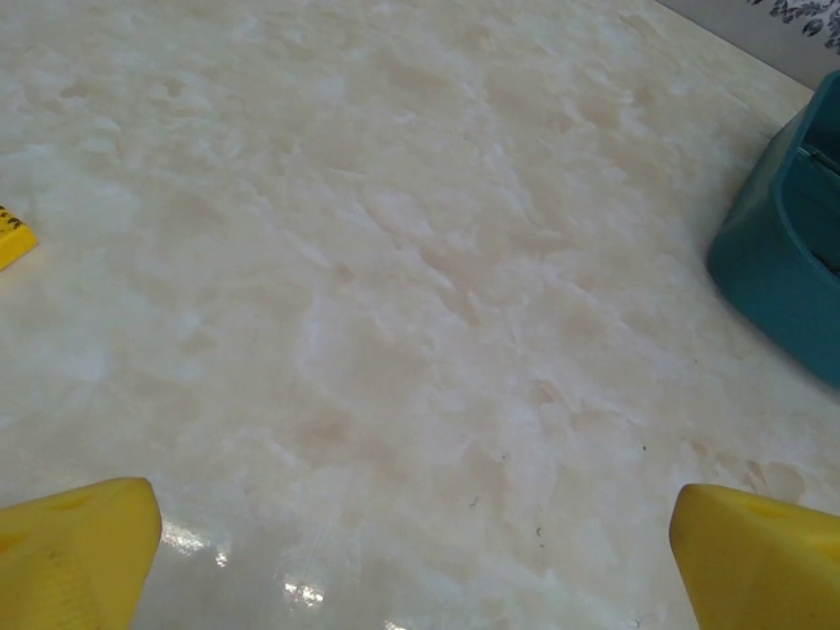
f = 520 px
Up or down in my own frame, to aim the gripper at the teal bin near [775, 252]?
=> Down.
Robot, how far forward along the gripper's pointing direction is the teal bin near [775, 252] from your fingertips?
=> 210 mm.
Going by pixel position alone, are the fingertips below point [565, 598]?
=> No.
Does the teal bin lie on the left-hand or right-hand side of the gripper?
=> Right.
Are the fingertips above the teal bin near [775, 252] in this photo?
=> No.
